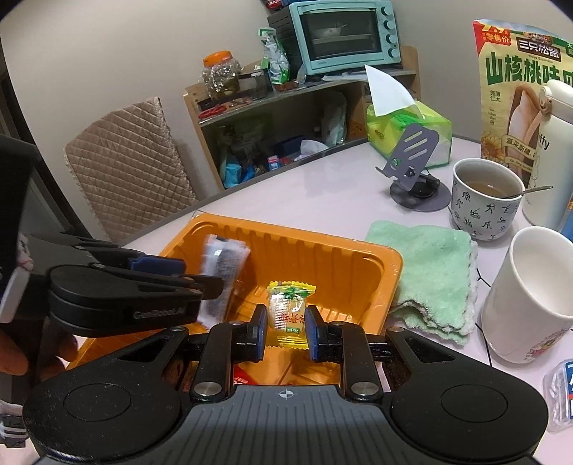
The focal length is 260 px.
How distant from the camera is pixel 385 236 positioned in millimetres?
256

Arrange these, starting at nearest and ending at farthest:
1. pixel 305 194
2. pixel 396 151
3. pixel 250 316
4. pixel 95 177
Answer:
pixel 250 316 < pixel 396 151 < pixel 305 194 < pixel 95 177

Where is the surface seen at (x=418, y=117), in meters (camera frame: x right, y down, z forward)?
(0.190, -0.186, 0.319)

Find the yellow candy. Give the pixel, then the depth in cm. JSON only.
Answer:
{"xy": [288, 315], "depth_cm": 14.3}

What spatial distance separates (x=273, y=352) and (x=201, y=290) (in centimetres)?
9.1

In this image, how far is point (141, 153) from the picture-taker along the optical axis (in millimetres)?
829

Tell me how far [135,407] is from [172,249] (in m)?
0.22

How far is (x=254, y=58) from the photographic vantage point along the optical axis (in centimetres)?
93.8

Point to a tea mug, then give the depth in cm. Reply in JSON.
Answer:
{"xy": [486, 198], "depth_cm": 20.0}

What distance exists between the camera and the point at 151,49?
2.522 feet

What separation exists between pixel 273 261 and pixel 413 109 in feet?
0.96

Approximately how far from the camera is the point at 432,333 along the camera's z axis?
0.638 ft

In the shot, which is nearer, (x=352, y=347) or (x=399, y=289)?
(x=352, y=347)

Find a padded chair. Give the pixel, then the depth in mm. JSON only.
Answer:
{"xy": [125, 167], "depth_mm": 833}

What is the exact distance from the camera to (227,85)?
0.81 m

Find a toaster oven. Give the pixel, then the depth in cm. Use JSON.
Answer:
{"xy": [340, 34], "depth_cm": 75.2}

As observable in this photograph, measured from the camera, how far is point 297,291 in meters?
0.15

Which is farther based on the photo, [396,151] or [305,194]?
[305,194]

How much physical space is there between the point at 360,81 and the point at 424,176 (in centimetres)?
69.1

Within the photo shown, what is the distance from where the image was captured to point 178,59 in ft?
2.75

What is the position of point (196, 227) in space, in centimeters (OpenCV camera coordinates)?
(-9.4, -2.1, 27.0)
